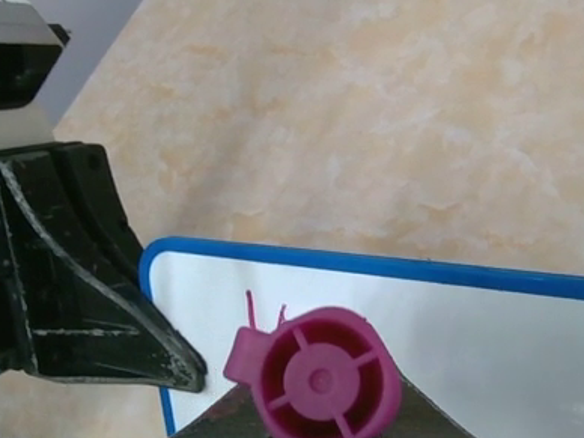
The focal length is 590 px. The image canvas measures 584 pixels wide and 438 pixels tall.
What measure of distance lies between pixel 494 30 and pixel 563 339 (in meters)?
0.298

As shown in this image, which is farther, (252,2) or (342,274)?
(252,2)

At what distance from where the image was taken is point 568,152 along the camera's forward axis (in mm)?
332

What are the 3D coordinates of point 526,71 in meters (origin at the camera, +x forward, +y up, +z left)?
(0.372, 0.095, -0.151)

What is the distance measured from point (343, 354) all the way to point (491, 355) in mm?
116

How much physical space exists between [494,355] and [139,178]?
16.62 inches

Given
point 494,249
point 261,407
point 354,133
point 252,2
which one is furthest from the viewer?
point 252,2

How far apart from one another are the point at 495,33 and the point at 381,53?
0.087 metres

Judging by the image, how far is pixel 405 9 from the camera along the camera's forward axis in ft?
1.496

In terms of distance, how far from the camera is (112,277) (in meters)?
0.257

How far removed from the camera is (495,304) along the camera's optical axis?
168 millimetres

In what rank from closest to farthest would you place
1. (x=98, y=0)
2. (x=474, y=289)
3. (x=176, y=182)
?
(x=474, y=289), (x=176, y=182), (x=98, y=0)

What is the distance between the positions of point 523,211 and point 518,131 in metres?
0.056

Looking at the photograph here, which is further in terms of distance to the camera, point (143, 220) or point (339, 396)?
point (143, 220)

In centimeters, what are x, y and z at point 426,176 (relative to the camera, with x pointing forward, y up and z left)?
(37.7, 2.7, -8.7)

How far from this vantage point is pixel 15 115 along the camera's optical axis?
0.922 ft

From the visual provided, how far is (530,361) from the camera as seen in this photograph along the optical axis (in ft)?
0.550

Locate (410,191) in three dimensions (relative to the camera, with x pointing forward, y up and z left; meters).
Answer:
(0.379, 0.017, -0.077)

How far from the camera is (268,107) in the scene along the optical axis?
489 millimetres

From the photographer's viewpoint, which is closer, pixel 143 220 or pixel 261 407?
pixel 261 407

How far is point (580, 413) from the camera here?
0.163 metres

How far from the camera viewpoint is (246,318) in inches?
9.31

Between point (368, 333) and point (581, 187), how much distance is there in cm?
28.7
